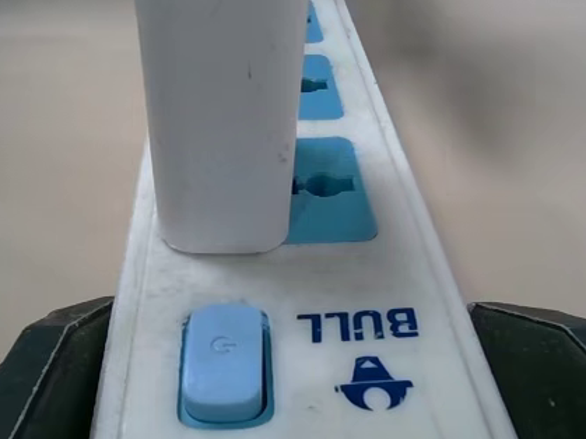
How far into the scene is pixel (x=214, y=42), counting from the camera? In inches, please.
~2.7 in.
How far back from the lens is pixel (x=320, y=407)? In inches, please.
~2.8 in.
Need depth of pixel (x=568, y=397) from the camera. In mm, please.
~70 mm.
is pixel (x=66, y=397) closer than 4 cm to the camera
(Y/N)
N.
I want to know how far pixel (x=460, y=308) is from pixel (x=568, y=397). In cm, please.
~1.9 cm.
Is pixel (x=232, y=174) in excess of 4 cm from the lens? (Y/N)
Y.
